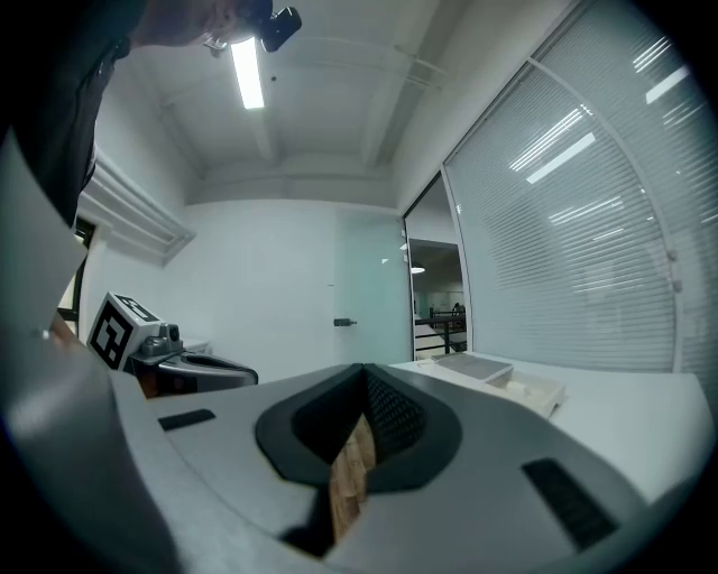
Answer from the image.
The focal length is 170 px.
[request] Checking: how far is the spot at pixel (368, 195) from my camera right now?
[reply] 2.09 m
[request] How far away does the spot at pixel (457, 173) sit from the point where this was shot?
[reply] 1.06 m
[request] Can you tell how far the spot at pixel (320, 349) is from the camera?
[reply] 1.62 m
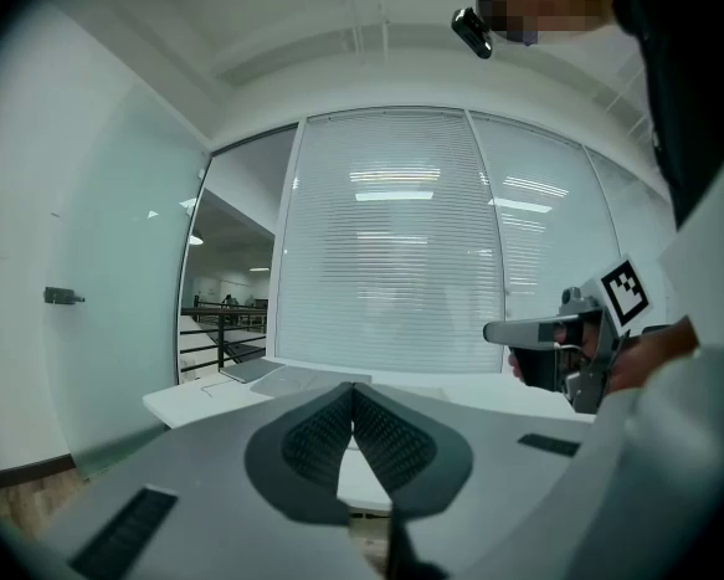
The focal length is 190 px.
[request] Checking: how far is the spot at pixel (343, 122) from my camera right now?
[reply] 0.93 m
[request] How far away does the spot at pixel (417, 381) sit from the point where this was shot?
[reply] 0.66 m
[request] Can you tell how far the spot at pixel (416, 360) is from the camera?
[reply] 0.75 m
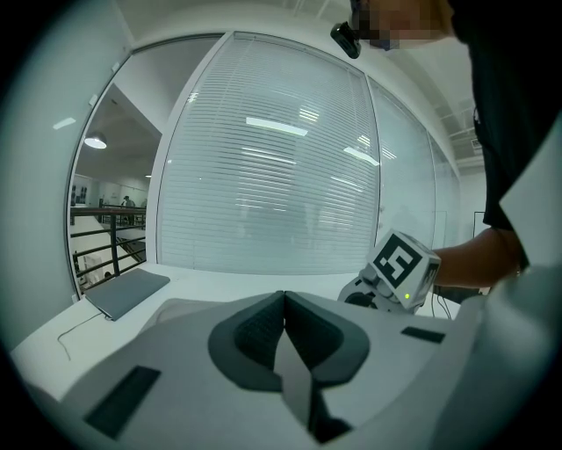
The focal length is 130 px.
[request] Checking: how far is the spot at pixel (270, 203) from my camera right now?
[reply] 0.52 m
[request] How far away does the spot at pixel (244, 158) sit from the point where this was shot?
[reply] 0.48 m
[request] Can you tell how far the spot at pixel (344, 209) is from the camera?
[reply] 0.60 m
